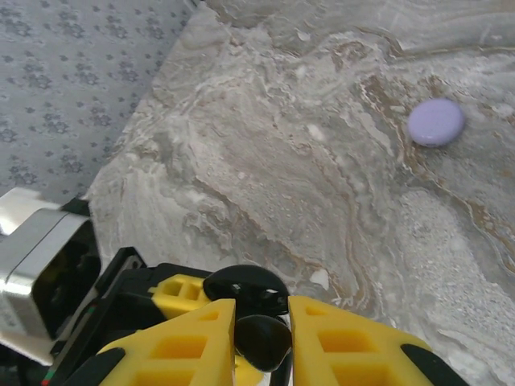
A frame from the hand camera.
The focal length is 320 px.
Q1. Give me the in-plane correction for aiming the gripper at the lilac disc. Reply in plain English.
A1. Pointing the fingers straight at the lilac disc calls for a shift of 17.2 cm right and 0.7 cm up.

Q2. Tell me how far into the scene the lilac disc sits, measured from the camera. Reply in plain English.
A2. The lilac disc sits 29.9 cm from the camera.

